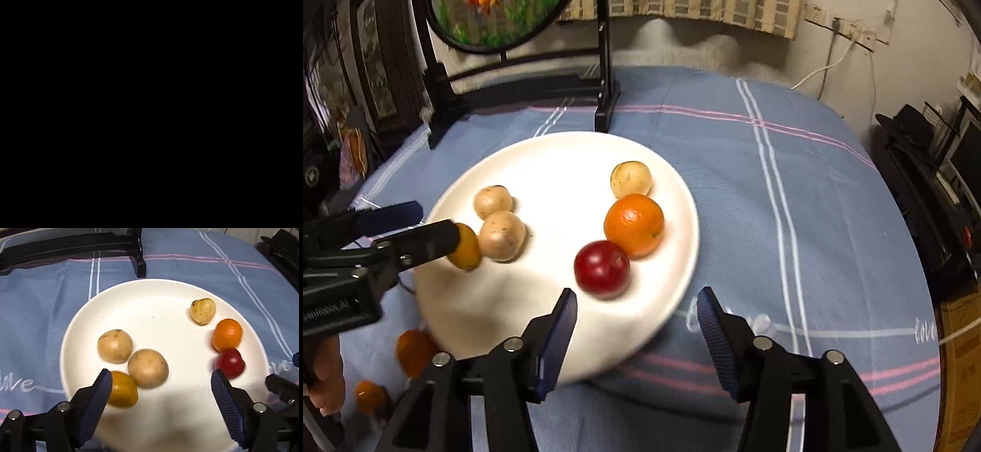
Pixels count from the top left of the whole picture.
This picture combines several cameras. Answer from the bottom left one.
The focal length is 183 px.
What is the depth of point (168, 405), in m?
0.185
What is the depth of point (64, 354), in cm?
17.1
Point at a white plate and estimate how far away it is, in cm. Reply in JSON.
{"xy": [161, 293], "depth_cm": 27.7}
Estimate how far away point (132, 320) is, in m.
0.250
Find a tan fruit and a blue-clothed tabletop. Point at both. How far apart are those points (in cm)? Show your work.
Tan fruit: pixel (148, 368), depth: about 17.9 cm
Blue-clothed tabletop: pixel (12, 313), depth: about 21.9 cm
Gap across the image: about 23.1 cm
Depth gap = 21.9 - 17.9 = 4.0 cm
Distance = sqrt(gap across the image^2 + depth gap^2) = sqrt(23.1^2 + 4.0^2) = 23.4 cm
